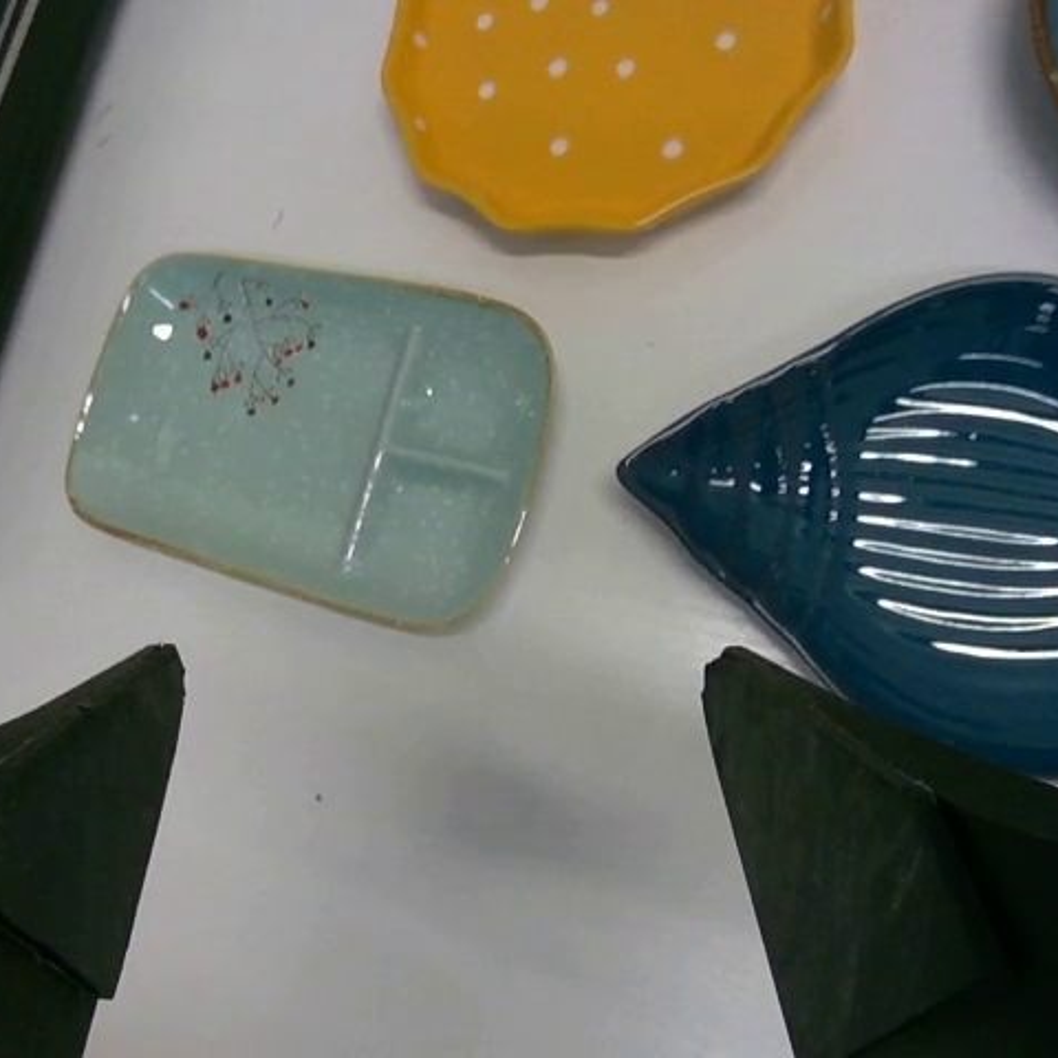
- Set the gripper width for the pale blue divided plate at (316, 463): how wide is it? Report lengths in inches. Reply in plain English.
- The pale blue divided plate at (316, 463) measures 5.3 in across.
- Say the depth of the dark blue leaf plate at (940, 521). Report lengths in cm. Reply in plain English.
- The dark blue leaf plate at (940, 521) lies at roughly 28.7 cm from the camera.
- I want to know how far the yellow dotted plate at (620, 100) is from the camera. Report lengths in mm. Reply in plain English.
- Measured from the camera, the yellow dotted plate at (620, 100) is 358 mm away.
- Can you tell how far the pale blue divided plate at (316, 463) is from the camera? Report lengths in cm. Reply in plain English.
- Looking through the camera, the pale blue divided plate at (316, 463) is about 37.3 cm away.
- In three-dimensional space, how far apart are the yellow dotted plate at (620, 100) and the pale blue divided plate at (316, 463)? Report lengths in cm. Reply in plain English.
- A straight line from the yellow dotted plate at (620, 100) to the pale blue divided plate at (316, 463) would be 19.8 cm long.
